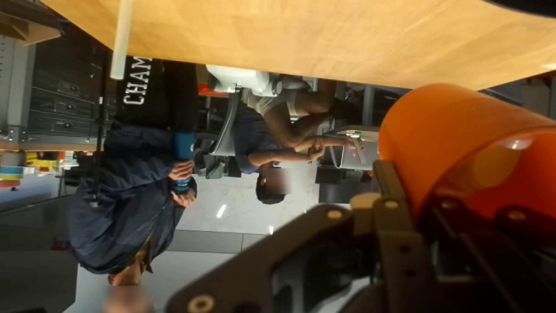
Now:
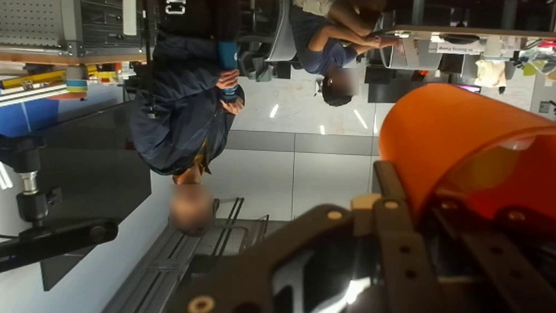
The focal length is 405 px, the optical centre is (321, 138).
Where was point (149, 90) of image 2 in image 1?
[94, 179]
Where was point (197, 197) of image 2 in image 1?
[135, 300]
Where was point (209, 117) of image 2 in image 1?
[157, 210]
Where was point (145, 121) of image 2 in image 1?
[86, 212]
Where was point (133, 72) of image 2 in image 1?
[75, 163]
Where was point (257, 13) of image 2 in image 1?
[212, 112]
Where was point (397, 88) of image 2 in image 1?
[348, 188]
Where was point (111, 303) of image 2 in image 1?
out of view
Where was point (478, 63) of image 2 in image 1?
hidden
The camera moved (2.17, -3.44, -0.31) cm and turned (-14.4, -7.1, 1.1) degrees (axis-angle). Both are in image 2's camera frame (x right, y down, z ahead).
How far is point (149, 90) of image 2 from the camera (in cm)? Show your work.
In image 1: (94, 179)
Lens distortion: small
Without the rotation = (94, 179) rotated by (14.4, 7.1, -1.1) degrees = (155, 81)
Parallax in y = 81 - 90 = -9 px, too small to triangulate
Depth ≈ 151.6 cm
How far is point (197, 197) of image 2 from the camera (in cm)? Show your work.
In image 1: (135, 300)
Lens distortion: small
Without the rotation = (135, 300) rotated by (14.4, 7.1, -1.1) degrees = (204, 189)
Parallax in y = 189 - 197 = -8 px, too small to triangulate
Depth ≈ 180.0 cm
